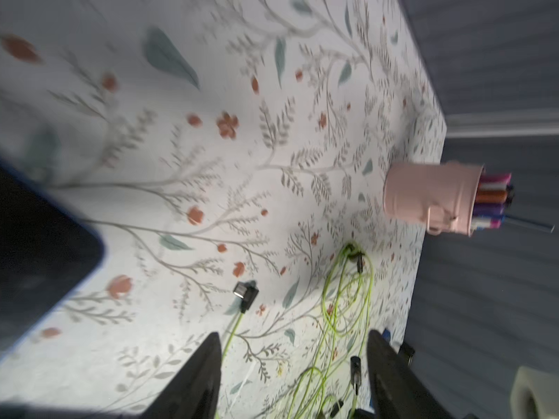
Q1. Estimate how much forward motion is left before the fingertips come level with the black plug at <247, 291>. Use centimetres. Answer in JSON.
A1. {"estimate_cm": 8.1}

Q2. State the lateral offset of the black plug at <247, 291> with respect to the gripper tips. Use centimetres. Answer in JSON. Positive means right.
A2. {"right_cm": -3.6}

